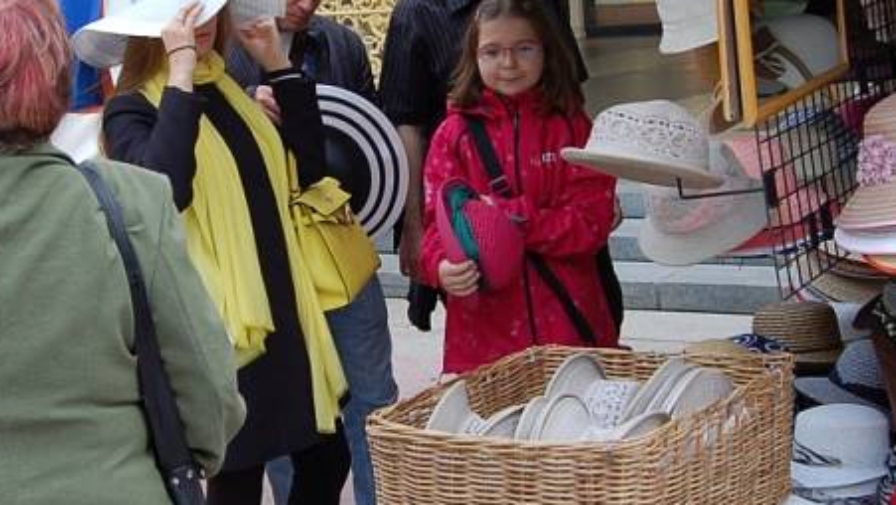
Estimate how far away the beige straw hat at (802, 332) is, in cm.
393.2
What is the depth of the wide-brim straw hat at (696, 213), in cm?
350.8
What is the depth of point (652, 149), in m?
3.18
